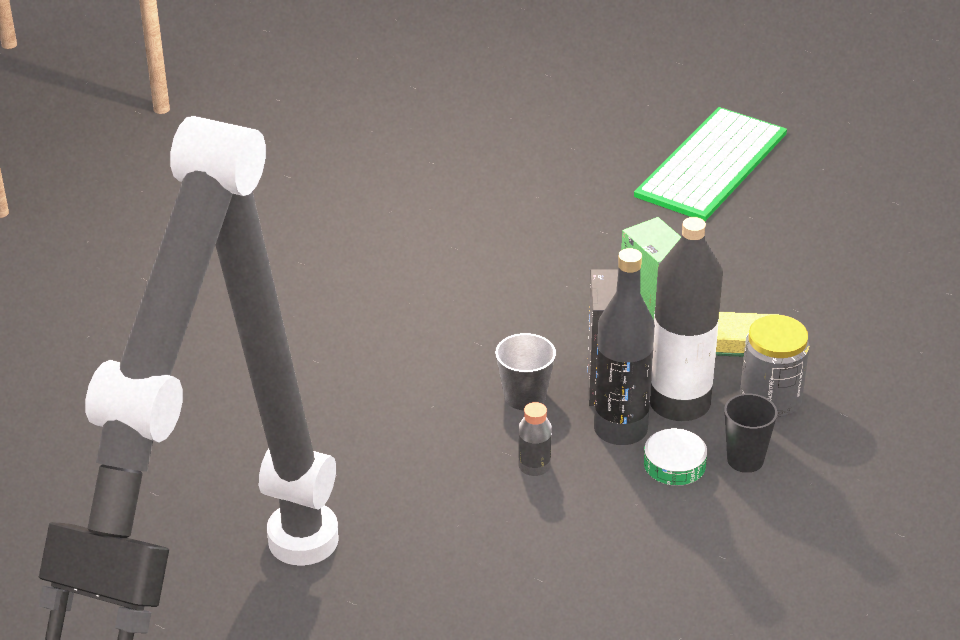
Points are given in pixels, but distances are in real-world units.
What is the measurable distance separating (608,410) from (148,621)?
0.87 meters

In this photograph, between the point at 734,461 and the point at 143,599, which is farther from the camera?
the point at 734,461

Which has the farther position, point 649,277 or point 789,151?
point 789,151

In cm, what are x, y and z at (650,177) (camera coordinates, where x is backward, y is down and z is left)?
(-314.9, -23.4, -28.0)

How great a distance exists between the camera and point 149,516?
2559 mm

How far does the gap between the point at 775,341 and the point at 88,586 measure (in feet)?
3.54

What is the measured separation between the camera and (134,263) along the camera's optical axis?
299.7 centimetres

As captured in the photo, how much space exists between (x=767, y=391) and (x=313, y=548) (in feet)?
2.22

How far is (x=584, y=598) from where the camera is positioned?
96.05 inches

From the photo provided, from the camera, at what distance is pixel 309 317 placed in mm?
2889

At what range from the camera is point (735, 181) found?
3.14m

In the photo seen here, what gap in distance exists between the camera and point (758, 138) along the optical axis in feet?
10.61

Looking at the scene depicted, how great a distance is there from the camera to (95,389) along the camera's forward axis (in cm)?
198.2

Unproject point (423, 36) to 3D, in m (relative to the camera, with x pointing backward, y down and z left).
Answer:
(-3.534, -0.522, 0.104)

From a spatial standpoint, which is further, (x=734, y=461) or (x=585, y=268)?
(x=585, y=268)

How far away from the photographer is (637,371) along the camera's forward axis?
2.58m

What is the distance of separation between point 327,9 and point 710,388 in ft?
4.26

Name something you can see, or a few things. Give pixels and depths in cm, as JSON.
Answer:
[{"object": "bottle", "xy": [624, 359], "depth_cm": 256.7}]
